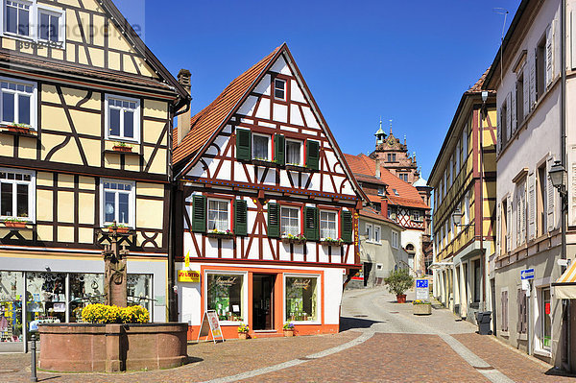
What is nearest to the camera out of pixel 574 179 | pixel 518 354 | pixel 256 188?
pixel 574 179

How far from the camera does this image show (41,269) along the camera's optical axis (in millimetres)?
22375

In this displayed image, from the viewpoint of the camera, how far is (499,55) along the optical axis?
25062 mm

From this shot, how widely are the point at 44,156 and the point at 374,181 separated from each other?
4914cm

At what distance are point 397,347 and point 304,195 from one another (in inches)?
326

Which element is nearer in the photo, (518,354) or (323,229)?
(518,354)

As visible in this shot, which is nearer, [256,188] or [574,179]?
[574,179]

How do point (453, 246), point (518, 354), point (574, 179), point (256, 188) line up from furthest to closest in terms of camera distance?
point (453, 246)
point (256, 188)
point (518, 354)
point (574, 179)

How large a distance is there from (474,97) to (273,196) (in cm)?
998

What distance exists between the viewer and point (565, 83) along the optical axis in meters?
17.2

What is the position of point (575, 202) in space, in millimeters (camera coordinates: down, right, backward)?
(241, 6564, -16766)

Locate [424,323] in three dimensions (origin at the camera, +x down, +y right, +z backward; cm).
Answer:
(589, 608, -3262)

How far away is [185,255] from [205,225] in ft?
4.54

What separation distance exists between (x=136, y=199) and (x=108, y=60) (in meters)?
4.70

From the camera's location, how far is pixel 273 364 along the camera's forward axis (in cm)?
1817

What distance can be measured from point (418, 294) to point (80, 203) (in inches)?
825

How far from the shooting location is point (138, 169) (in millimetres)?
24422

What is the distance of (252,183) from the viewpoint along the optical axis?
2777 centimetres

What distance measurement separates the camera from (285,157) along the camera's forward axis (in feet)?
94.2

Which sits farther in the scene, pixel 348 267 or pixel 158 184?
pixel 348 267

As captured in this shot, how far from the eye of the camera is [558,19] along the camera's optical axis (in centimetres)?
1780

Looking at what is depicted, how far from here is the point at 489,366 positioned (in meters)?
18.2

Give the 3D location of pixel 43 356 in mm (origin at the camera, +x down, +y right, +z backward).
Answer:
(3717, -5499, -16531)
